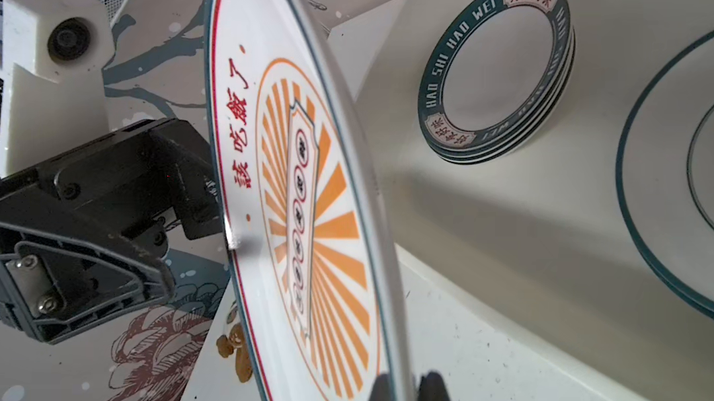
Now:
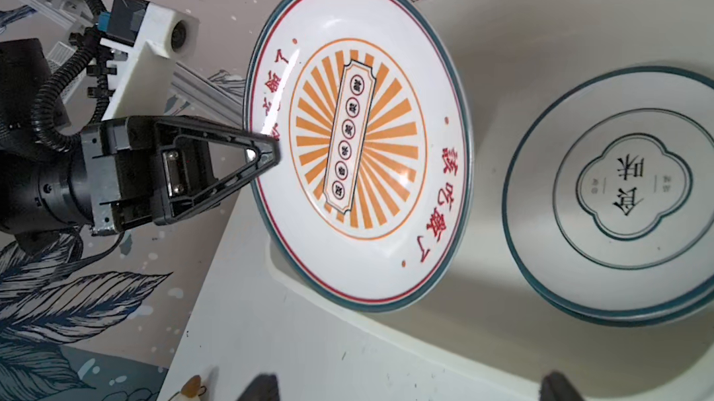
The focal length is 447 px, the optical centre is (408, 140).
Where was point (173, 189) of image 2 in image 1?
moved
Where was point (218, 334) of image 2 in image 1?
hidden
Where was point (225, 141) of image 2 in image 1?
moved
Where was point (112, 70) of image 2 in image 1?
moved
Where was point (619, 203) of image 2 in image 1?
out of view
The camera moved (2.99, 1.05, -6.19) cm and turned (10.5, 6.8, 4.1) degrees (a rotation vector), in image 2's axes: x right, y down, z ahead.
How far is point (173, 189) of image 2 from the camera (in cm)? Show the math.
Match in image 1: it moved, so can't triangulate
Depth ≈ 29.3 cm
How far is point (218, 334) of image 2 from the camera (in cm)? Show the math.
Match in image 1: hidden, so can't triangulate
Depth ≈ 65.8 cm
